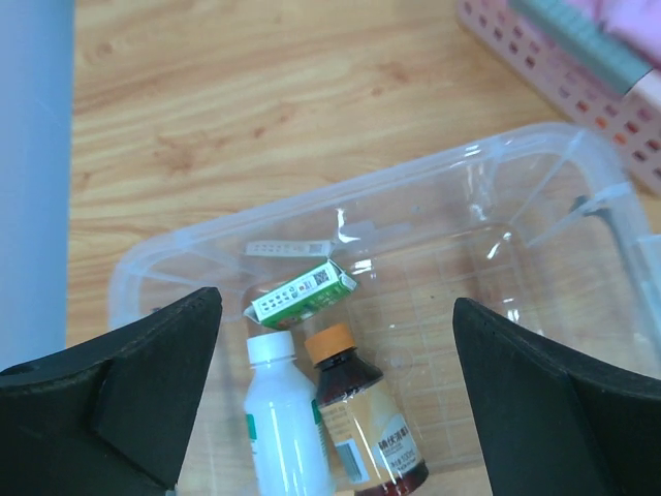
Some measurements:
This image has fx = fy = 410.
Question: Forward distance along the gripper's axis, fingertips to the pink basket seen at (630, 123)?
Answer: 11.7 centimeters.

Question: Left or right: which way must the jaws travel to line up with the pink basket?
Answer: Right.

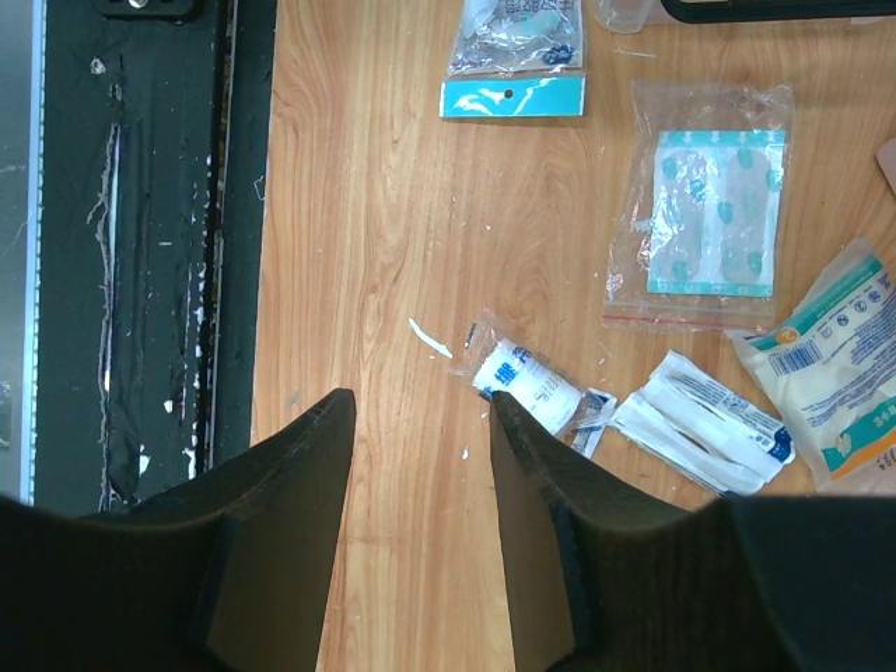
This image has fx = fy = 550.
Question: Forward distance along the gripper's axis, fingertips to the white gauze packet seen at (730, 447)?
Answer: 6.0 centimeters.

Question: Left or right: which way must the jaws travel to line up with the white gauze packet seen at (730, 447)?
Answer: Right.

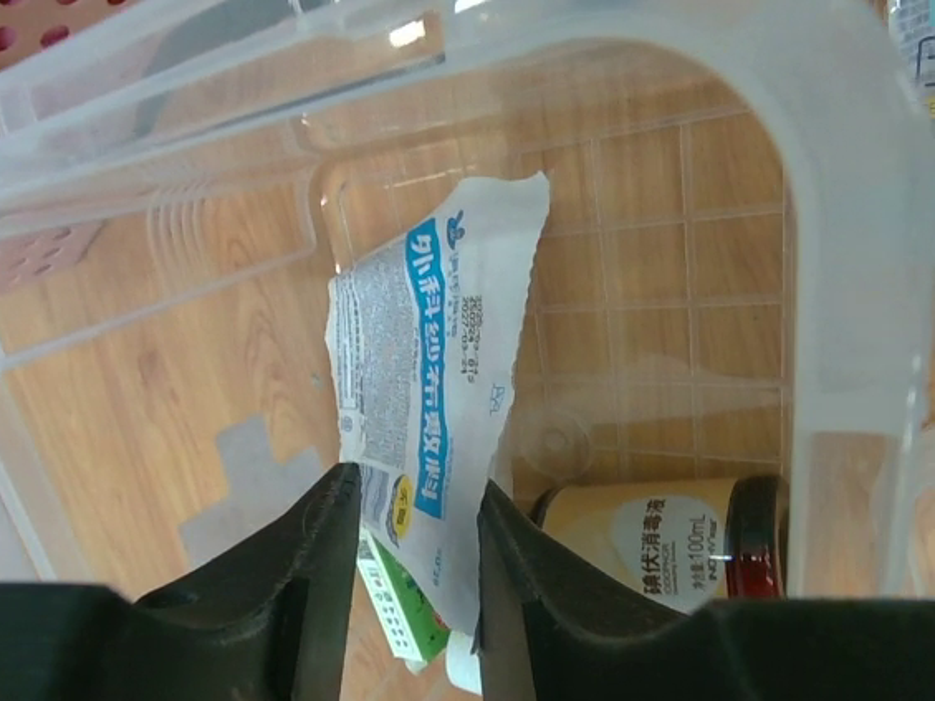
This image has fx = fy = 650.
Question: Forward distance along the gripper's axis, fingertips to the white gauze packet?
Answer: 2.3 centimeters.

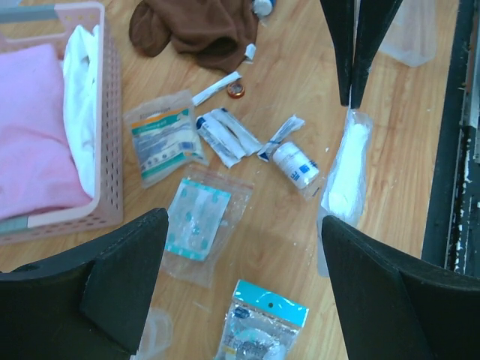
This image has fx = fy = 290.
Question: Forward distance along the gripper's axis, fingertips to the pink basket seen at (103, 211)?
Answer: 8.1 centimeters.

